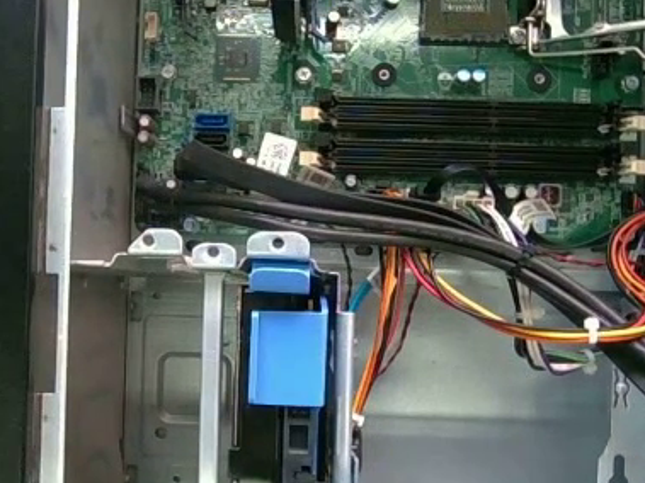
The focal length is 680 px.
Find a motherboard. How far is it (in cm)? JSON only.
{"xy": [336, 17], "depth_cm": 32.0}
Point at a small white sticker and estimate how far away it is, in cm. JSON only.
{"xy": [278, 150], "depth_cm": 26.1}
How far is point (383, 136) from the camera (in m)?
0.33
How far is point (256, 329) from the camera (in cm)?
18.9
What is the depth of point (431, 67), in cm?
32.8
